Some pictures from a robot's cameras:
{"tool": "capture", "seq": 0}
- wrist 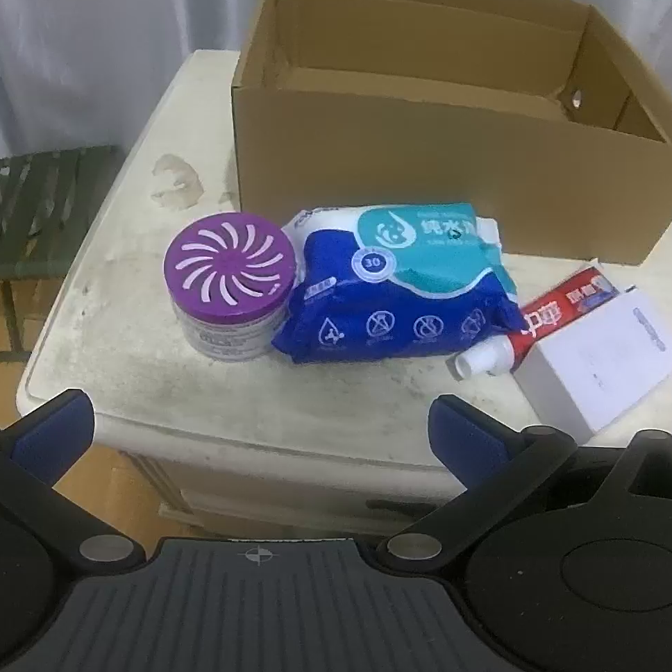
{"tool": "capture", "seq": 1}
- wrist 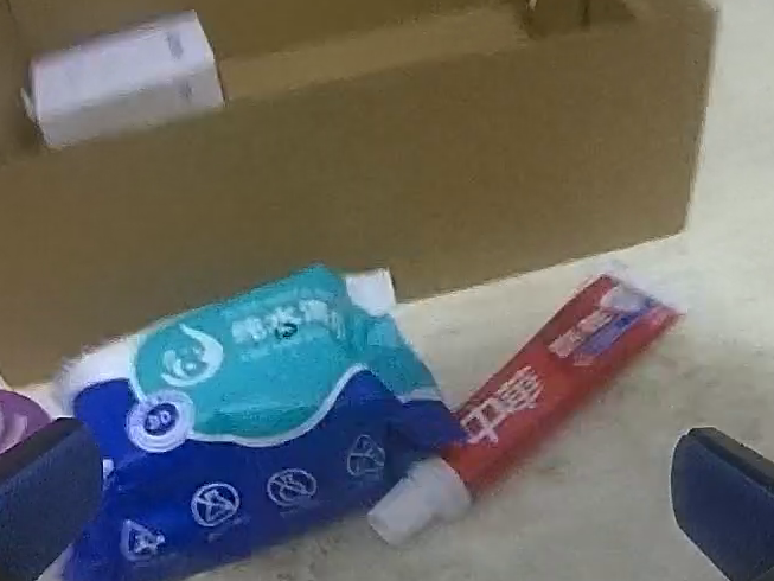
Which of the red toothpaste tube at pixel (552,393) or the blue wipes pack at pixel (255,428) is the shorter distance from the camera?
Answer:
The closer one is the blue wipes pack.
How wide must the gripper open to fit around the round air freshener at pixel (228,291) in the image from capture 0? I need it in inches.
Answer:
About 2.3 inches.
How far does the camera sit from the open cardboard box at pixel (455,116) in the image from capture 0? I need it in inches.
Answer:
It's roughly 9.7 inches from the lens.
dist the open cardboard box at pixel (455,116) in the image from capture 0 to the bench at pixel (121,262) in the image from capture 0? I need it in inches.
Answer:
About 8.2 inches, straight-line.
